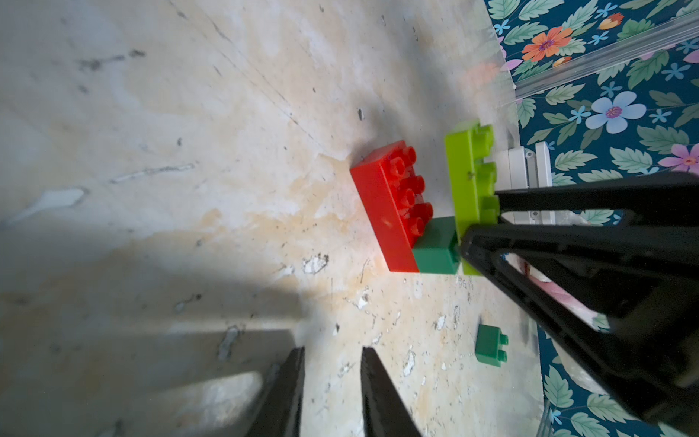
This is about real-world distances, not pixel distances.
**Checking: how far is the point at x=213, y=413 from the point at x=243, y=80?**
10.7 centimeters.

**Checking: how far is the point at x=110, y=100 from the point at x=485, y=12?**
62.5 centimeters.

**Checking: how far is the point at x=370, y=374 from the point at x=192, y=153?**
8.6 centimeters.

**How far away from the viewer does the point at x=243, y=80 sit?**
9.2 centimeters.

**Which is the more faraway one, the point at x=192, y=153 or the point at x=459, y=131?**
The point at x=459, y=131.

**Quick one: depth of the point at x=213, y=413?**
7.4 centimeters.

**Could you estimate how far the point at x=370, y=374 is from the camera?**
7.8 centimeters.

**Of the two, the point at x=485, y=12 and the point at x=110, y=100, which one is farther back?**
The point at x=485, y=12.

